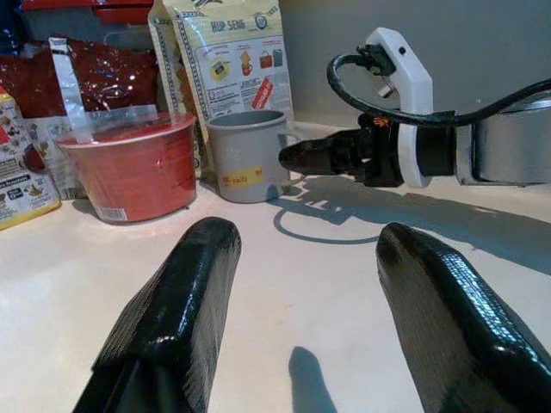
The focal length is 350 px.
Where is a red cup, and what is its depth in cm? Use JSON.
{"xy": [134, 169], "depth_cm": 31.4}
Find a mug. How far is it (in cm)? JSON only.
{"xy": [247, 139], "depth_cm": 32.8}
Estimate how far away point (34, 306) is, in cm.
23.5
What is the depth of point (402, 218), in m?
0.292
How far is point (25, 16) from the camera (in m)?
0.419
